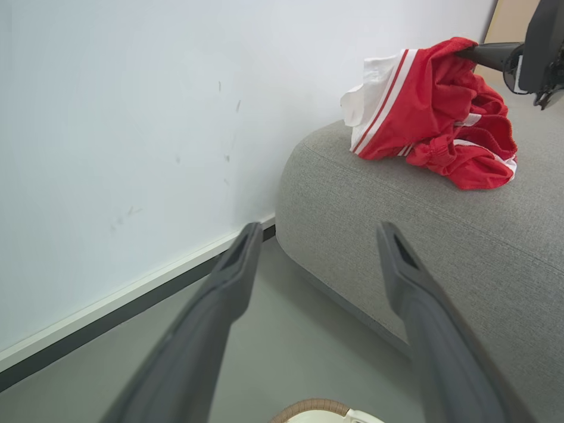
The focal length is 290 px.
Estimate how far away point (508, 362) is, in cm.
34.1
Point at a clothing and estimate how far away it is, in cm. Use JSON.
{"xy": [424, 109], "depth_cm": 33.5}
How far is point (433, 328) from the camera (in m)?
0.078
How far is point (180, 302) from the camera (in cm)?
55.9
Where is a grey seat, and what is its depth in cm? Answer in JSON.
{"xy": [538, 249], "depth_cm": 31.7}
